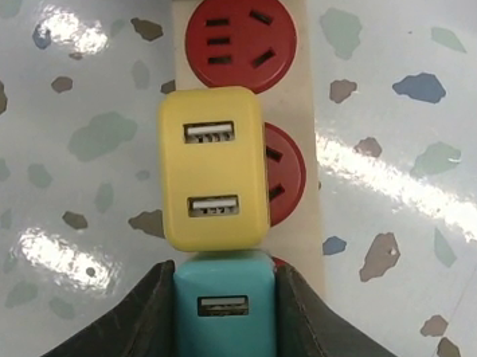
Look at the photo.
> Does the yellow adapter appear to the left or to the right of the power strip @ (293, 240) in the frame?
left
> Looking at the picture, is the teal plug down or up from the yellow adapter? Just say which.
down
> Which way, up or down in the image, would the yellow adapter have to slide to end up at the free red socket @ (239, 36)?
up
> Is the yellow adapter narrow enough to fit between fingers that open to 1.3cm? Yes or no?
No.
> To get to the power strip, does the yellow adapter need to travel up or down in the frame?
down
